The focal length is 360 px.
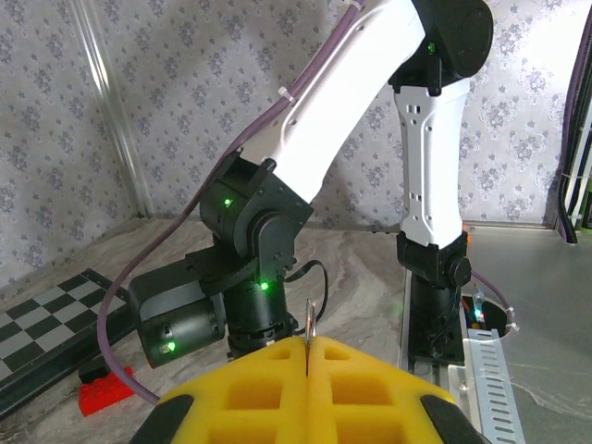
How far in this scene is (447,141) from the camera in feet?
1.269

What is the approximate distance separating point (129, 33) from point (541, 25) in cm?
83.3

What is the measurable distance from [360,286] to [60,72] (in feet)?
2.574

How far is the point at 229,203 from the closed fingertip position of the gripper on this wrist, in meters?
0.197

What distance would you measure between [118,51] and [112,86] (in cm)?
8.5

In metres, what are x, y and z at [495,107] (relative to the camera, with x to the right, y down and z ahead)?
(0.370, -0.218, 0.683)

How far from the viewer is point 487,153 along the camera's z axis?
2.370 feet

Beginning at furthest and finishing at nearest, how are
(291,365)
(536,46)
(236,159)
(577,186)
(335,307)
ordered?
(577,186), (536,46), (335,307), (236,159), (291,365)

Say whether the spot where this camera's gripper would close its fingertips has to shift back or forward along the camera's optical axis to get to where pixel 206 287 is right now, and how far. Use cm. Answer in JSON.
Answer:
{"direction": "forward", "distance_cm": 17.6}

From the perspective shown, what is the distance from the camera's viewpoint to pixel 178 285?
0.867 feet

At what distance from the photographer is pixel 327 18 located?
699 millimetres

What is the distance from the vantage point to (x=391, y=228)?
2.810 ft

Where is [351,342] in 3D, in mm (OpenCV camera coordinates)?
(71, 169, 511)

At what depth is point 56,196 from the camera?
0.793 metres

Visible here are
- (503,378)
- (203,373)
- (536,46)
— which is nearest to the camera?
(503,378)

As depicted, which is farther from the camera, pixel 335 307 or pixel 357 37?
pixel 335 307

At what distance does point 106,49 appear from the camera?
2.795 ft

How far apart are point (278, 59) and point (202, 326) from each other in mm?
643

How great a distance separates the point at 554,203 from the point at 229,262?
0.726m

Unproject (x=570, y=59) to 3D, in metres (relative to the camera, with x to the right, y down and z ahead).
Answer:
(0.465, -0.281, 0.618)

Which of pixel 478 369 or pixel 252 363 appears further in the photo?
pixel 478 369

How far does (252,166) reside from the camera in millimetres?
282

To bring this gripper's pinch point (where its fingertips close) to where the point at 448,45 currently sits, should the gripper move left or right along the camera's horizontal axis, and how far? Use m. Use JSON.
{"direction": "right", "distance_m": 0.127}

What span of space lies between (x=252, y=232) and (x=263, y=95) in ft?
2.016

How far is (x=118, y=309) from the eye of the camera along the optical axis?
556 millimetres

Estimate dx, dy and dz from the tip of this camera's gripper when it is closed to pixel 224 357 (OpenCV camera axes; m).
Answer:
(-0.108, 0.154, 0.414)
